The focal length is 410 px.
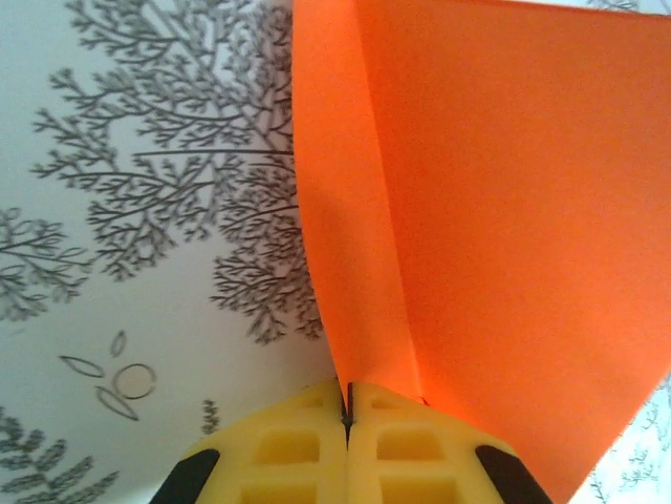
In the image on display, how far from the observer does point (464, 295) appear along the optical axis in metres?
0.088

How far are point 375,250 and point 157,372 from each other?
0.051 m

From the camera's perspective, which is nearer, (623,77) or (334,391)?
(623,77)

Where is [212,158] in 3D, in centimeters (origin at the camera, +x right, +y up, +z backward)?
(-2.4, 1.8, -7.9)

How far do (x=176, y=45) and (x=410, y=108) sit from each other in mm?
45

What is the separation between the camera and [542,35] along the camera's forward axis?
0.217ft

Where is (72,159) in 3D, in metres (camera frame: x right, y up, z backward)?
(-0.044, 0.016, -0.067)

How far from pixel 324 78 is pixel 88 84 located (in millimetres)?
41

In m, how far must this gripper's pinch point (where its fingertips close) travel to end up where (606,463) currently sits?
0.175

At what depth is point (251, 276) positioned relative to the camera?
8.7 cm

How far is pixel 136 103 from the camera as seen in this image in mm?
71

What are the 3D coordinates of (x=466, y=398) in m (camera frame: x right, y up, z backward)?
(0.030, -0.035, -0.098)

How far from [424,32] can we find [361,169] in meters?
0.028

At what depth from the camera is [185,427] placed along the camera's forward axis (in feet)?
0.281

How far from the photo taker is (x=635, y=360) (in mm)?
75

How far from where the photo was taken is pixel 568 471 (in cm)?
9.1

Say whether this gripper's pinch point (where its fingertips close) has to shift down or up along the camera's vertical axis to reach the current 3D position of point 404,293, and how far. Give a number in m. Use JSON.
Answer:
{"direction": "up", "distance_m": 0.025}

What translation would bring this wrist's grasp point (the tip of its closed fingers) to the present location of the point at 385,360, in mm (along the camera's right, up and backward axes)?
(9, 9, -1)

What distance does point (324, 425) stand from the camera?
0.230 feet

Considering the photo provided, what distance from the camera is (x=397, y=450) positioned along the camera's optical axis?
7.1 cm

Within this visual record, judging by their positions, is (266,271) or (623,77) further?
(266,271)

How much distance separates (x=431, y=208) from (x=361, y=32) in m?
0.039

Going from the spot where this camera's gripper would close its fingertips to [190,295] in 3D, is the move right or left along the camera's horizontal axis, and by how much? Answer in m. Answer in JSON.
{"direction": "left", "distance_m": 0.031}
